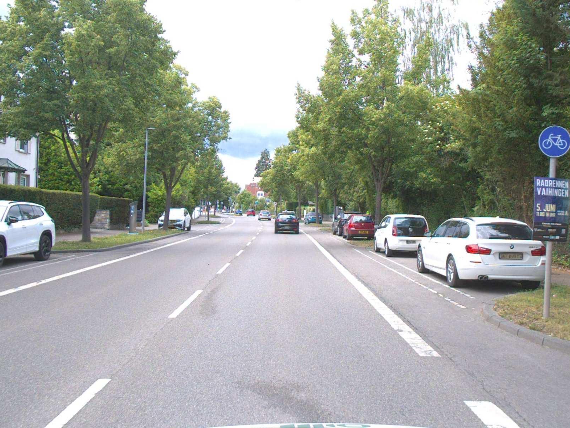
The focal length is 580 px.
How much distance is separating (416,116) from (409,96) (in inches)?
62.1

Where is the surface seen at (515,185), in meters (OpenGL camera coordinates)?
(7.52, 0.88, -18.60)

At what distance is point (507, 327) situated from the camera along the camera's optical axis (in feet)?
25.3

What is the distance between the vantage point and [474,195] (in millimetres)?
24699

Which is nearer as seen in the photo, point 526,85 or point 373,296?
point 373,296

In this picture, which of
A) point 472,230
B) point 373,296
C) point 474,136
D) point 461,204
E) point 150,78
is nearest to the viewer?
point 373,296

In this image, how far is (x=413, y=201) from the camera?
32.8m

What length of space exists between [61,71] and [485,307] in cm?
1698

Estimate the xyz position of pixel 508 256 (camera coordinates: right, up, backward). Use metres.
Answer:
(4.45, -0.81, -11.39)

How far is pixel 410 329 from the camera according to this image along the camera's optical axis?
773 centimetres

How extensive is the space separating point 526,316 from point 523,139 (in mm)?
10798

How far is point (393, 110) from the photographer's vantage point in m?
23.9

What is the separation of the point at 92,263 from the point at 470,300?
1096 cm

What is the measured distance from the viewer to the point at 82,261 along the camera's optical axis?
17.3 metres

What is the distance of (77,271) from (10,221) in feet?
8.30

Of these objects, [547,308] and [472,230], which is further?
[472,230]

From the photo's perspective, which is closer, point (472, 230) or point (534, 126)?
point (472, 230)

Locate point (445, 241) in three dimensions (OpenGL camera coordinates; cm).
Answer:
(364, -60, -1302)

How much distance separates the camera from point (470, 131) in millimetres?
18546

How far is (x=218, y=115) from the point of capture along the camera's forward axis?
37704 millimetres

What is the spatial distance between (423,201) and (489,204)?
354 inches

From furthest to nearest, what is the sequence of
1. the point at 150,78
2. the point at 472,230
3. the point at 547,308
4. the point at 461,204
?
1. the point at 461,204
2. the point at 150,78
3. the point at 472,230
4. the point at 547,308

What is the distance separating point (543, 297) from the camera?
9879mm
